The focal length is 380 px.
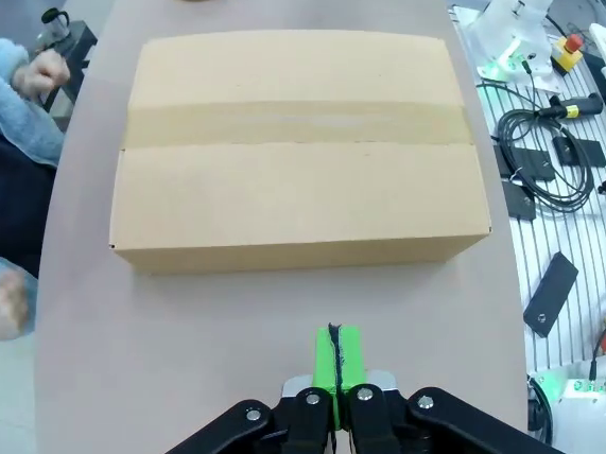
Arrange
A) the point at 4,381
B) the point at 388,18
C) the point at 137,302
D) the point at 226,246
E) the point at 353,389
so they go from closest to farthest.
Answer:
the point at 353,389
the point at 226,246
the point at 137,302
the point at 388,18
the point at 4,381

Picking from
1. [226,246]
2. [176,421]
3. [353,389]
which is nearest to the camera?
[353,389]

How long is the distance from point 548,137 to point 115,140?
2.603ft

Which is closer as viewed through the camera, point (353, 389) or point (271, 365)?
point (353, 389)

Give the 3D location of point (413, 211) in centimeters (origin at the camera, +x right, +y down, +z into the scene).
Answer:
(9.9, -1.4, 33.6)

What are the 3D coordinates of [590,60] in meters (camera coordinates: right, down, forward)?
(1.079, -0.644, 1.062)

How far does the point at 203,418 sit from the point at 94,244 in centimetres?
23.6

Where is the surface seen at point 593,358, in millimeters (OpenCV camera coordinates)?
(487, 215, 484)

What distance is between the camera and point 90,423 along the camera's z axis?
34.5cm

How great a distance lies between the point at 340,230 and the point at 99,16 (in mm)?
2165

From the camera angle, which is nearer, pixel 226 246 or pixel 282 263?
pixel 226 246

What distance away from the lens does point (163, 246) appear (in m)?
0.31

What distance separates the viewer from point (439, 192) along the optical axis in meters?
0.34

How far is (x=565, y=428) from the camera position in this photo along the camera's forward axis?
1.431ft

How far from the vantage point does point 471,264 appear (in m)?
0.43

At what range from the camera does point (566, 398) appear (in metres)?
0.48

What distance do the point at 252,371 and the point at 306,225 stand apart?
0.17 m

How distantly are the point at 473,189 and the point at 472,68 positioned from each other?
525 millimetres

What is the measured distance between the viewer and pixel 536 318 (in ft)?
1.78

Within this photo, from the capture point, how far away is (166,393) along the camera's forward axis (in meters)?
0.36

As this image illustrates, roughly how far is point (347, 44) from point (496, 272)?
12.65 inches

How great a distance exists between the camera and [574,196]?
24.88 inches

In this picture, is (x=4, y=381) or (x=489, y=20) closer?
(x=489, y=20)
